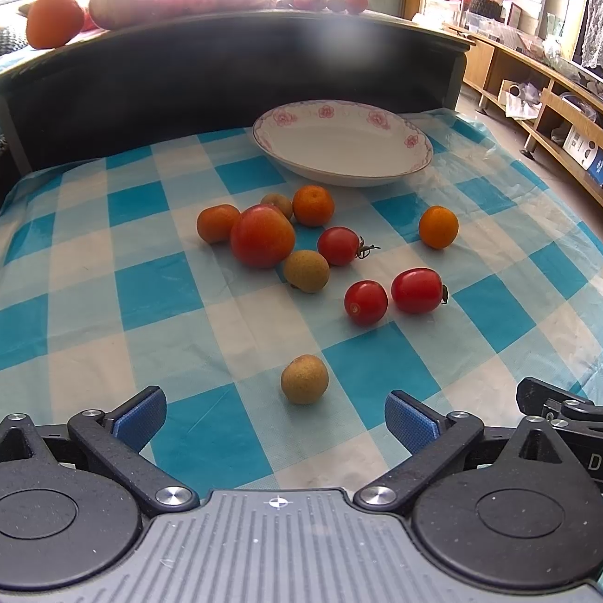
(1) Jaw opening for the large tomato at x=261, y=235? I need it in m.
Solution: approximately 0.042 m
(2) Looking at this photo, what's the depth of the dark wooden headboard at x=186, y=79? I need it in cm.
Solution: approximately 31.9 cm
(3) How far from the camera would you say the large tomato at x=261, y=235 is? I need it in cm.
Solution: approximately 22.0 cm
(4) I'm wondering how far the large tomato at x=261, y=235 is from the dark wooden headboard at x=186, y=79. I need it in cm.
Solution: approximately 25.4 cm
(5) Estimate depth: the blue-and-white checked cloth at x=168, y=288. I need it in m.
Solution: approximately 0.231 m
